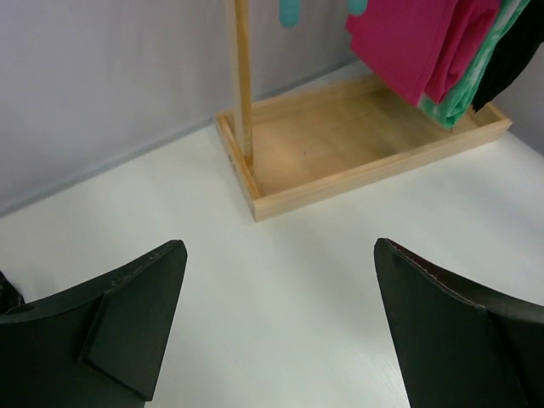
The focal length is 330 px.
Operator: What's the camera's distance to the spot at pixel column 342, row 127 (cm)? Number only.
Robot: 71.7
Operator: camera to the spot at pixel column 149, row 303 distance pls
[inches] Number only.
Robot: 4.3
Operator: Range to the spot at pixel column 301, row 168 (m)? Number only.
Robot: 0.653
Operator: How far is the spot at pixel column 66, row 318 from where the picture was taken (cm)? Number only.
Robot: 6.9
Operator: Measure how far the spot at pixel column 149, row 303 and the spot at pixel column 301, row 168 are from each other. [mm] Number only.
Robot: 561
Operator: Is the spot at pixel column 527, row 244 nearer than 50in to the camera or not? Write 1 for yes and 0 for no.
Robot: 1
